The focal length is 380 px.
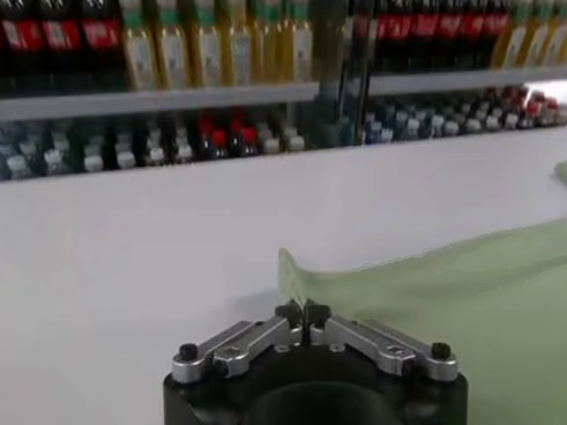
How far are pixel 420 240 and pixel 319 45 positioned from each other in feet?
2.36

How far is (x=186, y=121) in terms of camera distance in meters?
1.05

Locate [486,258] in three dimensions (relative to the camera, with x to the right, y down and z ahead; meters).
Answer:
(0.151, 0.034, 0.282)

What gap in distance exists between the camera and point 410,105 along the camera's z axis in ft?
3.95

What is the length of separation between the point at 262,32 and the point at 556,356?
0.83 meters

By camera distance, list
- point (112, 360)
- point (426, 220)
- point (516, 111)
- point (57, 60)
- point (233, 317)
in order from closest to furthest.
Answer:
point (112, 360)
point (233, 317)
point (426, 220)
point (57, 60)
point (516, 111)

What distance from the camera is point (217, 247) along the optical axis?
286 millimetres

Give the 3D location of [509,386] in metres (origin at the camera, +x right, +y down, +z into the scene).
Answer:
(0.118, 0.091, 0.197)

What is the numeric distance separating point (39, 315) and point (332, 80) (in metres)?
0.80

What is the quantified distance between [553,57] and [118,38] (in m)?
1.18

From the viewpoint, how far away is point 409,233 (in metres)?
0.31

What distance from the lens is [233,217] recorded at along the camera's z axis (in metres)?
0.32

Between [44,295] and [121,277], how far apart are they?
0.05m

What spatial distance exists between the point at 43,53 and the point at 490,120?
3.874 feet

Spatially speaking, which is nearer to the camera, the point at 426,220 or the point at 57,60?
the point at 426,220

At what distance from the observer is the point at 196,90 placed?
2.803 ft

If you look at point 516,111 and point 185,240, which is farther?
point 516,111

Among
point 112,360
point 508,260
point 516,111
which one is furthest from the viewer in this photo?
point 516,111

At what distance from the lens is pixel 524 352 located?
0.21 meters

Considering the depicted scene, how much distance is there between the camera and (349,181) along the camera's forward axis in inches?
14.79

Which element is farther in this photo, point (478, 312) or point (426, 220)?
point (426, 220)

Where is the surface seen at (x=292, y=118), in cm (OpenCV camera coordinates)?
(2.7, -27.1, 110.6)

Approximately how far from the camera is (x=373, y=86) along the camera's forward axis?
3.211 ft
